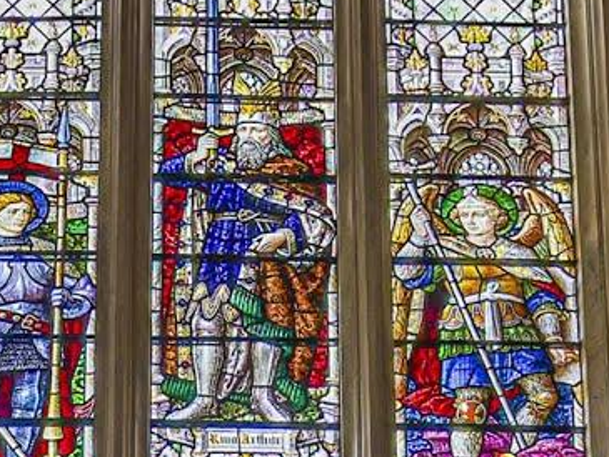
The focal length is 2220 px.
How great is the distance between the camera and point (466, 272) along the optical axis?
725cm

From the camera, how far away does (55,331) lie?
7.09 meters

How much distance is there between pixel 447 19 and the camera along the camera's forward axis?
7.61 meters

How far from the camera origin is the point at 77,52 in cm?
745

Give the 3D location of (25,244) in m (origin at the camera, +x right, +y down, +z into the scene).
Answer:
(-0.90, 0.05, 7.18)

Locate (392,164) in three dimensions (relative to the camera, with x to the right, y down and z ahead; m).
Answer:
(0.29, -0.21, 7.38)

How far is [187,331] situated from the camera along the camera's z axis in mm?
7096

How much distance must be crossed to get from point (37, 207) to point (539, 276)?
5.44 feet

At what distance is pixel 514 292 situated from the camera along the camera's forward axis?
7.27 m

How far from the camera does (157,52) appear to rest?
7.46 meters

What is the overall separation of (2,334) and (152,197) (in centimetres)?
67

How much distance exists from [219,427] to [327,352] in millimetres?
438

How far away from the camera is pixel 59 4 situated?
24.6ft

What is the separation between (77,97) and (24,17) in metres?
0.36

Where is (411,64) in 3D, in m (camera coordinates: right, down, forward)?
(0.36, -0.55, 7.53)

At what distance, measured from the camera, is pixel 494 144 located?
24.5ft

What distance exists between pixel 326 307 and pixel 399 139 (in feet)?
2.15

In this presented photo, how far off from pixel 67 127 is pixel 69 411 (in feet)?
3.22
